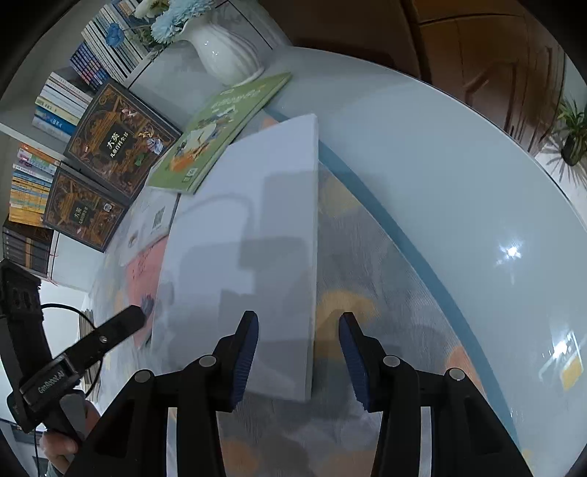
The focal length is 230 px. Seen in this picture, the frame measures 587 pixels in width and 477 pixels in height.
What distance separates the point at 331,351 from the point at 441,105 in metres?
0.21

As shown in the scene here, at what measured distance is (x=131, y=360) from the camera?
0.25 metres

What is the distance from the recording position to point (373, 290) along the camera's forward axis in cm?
12.4

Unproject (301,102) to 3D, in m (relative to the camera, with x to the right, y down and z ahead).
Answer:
(0.006, -0.173, 0.207)

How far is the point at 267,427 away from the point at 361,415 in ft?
0.23

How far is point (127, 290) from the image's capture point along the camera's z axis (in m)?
0.30

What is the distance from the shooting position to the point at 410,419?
4.7 centimetres

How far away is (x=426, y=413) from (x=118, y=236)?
61.4 cm

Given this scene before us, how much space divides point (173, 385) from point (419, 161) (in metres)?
0.19

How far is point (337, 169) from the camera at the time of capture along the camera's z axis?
16.0cm

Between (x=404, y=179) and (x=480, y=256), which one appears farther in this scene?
(x=404, y=179)

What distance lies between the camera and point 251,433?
5.19 inches

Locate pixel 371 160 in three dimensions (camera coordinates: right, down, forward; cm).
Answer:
(5.6, -7.3, 14.9)

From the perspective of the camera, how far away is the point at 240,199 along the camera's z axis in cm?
18.9

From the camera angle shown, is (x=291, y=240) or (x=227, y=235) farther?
(x=227, y=235)

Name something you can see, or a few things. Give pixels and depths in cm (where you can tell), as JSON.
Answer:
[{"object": "vase", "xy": [228, 55]}, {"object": "plain white book", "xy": [242, 239], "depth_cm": 17.3}, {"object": "bookshelf", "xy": [48, 110]}, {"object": "green picture book", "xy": [220, 128], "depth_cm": 25.4}]

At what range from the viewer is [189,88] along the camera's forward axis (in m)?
0.34

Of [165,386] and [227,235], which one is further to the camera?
[227,235]
